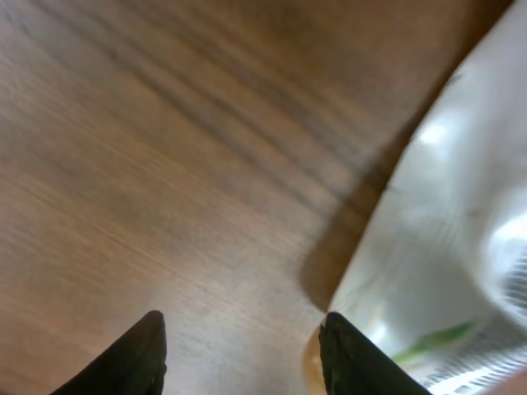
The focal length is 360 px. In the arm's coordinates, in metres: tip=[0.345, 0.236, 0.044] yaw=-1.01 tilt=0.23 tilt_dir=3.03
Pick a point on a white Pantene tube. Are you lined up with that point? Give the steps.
White Pantene tube: at (469, 292)
Spot straight below the gripper: (262, 213)
Error right in the image: about 0.081 m
Error up in the image: about -0.026 m
Image right, in the arm's axes = (cos(yaw), sin(yaw)) = (cos(-1.01), sin(-1.01)) = (0.532, -0.847)
Image up, in the arm's axes = (-sin(yaw), cos(yaw)) = (0.847, 0.532)
Move = error right * image right + error up * image up = 0.081 * (0.532, -0.847) + (-0.026) * (0.847, 0.532) = (0.021, -0.082) m
Target = tip + move = (0.345, 0.236) + (0.021, -0.082) = (0.366, 0.154) m
Distance to move = sqrt(0.021^2 + (-0.082)^2) = 0.085 m
Lined up (within 0.02 m)? 0.085 >= 0.02, so no
